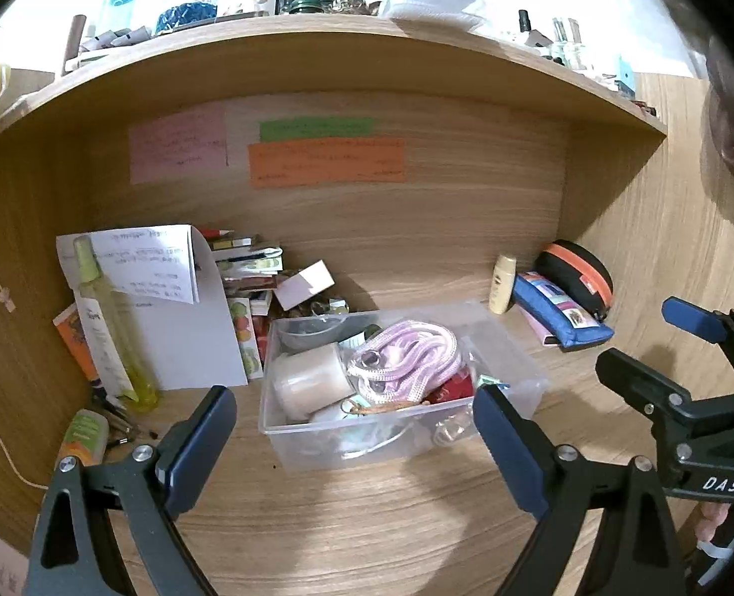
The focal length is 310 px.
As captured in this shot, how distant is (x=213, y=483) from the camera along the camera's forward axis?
224 millimetres

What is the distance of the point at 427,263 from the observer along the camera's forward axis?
47.7 centimetres

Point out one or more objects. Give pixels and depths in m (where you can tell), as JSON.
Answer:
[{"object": "cream-coloured roll", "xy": [305, 380], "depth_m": 0.259}, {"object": "blue pencil pouch", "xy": [563, 312], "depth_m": 0.382}, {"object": "tall yellow-green spray bottle", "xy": [109, 340], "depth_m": 0.238}, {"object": "orange-and-green tube", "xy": [82, 435]}, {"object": "clear plastic bin", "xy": [530, 380]}, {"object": "orange zip", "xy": [580, 275], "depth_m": 0.389}]

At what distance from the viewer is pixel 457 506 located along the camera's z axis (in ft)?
0.704

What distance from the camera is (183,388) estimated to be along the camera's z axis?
13.09 inches

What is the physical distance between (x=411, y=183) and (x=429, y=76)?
17.5 cm

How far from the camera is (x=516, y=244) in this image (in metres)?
0.498

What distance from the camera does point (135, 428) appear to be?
0.255m

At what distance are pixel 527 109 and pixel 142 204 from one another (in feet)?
1.940

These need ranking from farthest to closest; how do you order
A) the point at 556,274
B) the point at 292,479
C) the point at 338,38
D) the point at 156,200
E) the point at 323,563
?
the point at 556,274 > the point at 156,200 > the point at 292,479 > the point at 323,563 > the point at 338,38

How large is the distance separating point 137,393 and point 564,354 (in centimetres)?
58.3

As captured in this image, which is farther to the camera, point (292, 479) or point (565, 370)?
point (565, 370)

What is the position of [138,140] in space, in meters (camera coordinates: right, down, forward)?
(-0.307, -0.217, 0.290)

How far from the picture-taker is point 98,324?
8.96 inches

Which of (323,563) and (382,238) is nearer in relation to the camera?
(323,563)

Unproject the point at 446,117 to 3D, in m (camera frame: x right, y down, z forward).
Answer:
(0.116, -0.259, 0.377)

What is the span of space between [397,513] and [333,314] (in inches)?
9.82

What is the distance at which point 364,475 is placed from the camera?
0.814ft
